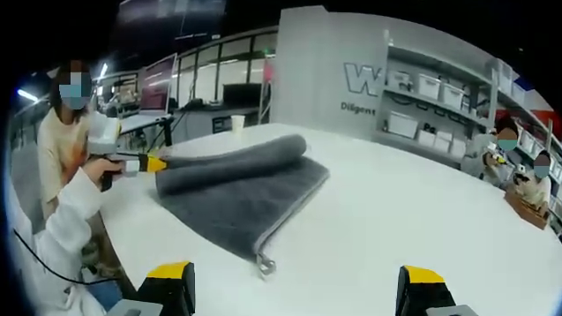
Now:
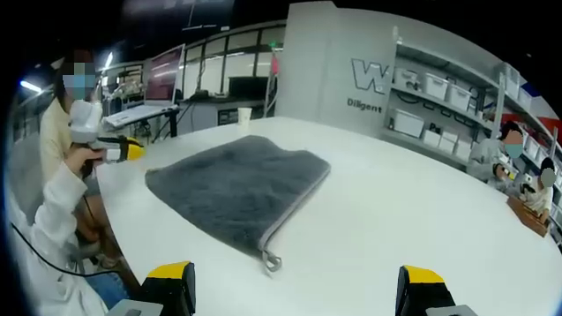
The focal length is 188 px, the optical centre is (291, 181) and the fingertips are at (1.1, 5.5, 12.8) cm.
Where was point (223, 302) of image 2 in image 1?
[220, 304]
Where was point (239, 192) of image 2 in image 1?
[236, 198]
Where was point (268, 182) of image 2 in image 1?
[265, 187]
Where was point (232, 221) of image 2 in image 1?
[228, 225]
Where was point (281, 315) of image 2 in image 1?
out of view
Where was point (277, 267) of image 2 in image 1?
[271, 270]
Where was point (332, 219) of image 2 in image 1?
[328, 222]
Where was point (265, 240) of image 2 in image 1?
[260, 243]
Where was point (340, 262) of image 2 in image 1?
[336, 264]
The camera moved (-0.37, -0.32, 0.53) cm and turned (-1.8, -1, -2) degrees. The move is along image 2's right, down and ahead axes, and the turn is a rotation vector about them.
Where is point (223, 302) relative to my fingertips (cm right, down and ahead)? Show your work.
In image 1: (220, 304)
Lens distortion: too large to triangulate
Depth by eye ~ 15.8 cm
Right of the camera ~ -7.1 cm
Down from the camera ~ 12.7 cm
Offset = (right, down, depth) - fingertips = (-7.1, 12.7, 15.8) - (1.1, 5.5, 12.8) = (-8.2, 7.2, 3.0) cm
Would closing now pinch that exact spot? no
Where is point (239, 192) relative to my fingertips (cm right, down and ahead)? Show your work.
In image 1: (236, 198)
Lens distortion: small
Without the rotation = (236, 198) rotated by (1.8, 1, 2) degrees = (239, 190)
Disparity in y = 190 - 192 = -2 px, too small to triangulate
Depth by eye ~ 32.5 cm
Right of the camera ~ -9.2 cm
Down from the camera ~ 2.0 cm
Offset = (right, down, depth) - fingertips = (-9.2, 2.0, 32.5) - (1.1, 5.5, 12.8) = (-10.3, -3.5, 19.7) cm
Would closing now pinch that exact spot? no
